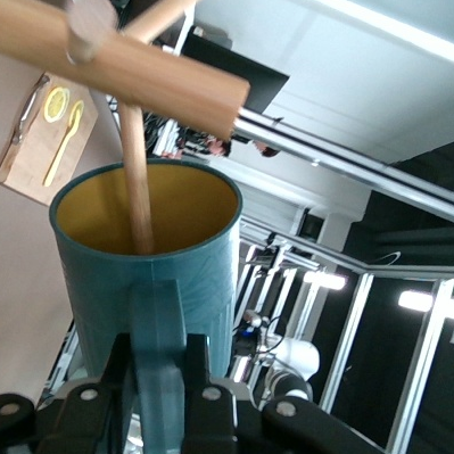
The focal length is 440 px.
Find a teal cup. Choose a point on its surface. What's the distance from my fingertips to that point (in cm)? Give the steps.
Where the fingertips would meet: pixel (160, 358), depth ≈ 16.4 cm
Teal cup: pixel (173, 294), depth ≈ 14.2 cm
Ahead = object depth - fingertip depth = 14.2 - 16.4 = -2.2 cm
Right of the fingertips ≈ 0.6 cm
Down from the fingertips ≈ -2.9 cm
Straight-line distance = sqrt(ahead^2 + right^2 + down^2) = sqrt((-2.2)^2 + 0.6^2 + (-2.9)^2) = 3.7 cm
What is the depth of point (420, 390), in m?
1.476
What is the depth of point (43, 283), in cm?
118.5
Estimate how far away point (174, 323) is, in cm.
13.8
